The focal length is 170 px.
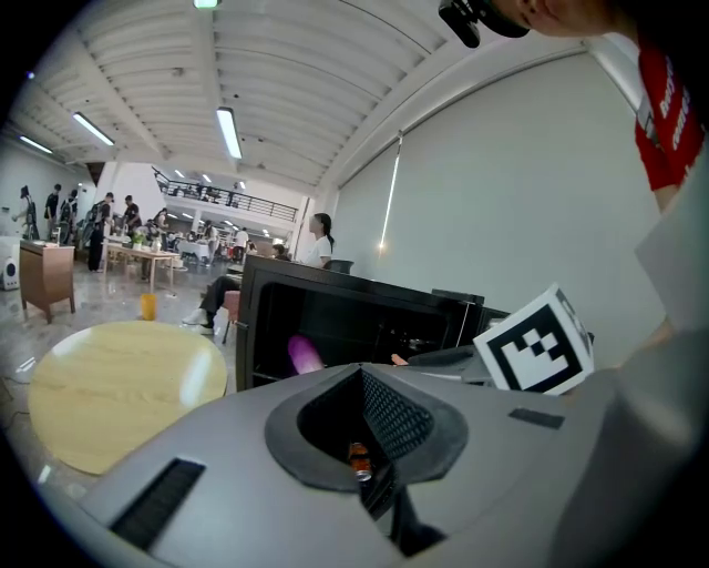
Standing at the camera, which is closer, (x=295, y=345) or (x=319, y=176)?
(x=295, y=345)

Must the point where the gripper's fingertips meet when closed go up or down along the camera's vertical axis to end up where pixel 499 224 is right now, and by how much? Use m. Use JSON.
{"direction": "up", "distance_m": 0.326}

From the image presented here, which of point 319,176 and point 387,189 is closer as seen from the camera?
point 387,189

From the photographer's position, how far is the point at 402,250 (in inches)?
48.27

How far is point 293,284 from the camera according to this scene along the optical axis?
0.775 ft

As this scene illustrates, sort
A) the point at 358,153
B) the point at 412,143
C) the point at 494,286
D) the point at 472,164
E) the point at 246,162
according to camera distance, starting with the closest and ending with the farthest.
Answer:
the point at 494,286 → the point at 472,164 → the point at 412,143 → the point at 358,153 → the point at 246,162

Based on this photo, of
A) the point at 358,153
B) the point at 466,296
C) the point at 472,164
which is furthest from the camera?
the point at 358,153

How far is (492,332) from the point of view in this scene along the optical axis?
0.320ft

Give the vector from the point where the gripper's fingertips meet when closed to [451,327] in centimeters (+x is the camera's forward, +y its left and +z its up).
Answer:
(15.8, -16.0, -2.8)

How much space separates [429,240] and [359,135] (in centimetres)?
181.1

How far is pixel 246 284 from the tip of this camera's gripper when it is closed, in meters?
0.216

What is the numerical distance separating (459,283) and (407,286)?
0.384 metres

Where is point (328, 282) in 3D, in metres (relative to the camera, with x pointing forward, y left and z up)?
(0.242, 0.040, -0.001)

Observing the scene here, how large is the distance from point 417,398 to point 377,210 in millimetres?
1768

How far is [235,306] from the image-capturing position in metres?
1.618

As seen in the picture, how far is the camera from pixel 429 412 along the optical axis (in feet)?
0.217

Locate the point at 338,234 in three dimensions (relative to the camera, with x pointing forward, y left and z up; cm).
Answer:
(255.2, 27.7, 73.5)

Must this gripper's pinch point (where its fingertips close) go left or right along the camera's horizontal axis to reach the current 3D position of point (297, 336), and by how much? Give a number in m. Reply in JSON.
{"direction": "left", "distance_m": 0.119}

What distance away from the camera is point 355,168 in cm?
219.2

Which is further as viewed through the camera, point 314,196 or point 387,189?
point 314,196

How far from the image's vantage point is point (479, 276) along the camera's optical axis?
2.333ft

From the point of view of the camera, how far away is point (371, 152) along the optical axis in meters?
1.776

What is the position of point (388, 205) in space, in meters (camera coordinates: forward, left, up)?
(1.474, -0.300, 0.710)

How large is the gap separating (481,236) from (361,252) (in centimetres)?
122.7

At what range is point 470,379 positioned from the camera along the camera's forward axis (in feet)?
0.354

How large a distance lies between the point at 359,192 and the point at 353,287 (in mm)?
2222

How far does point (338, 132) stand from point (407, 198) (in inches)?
64.02
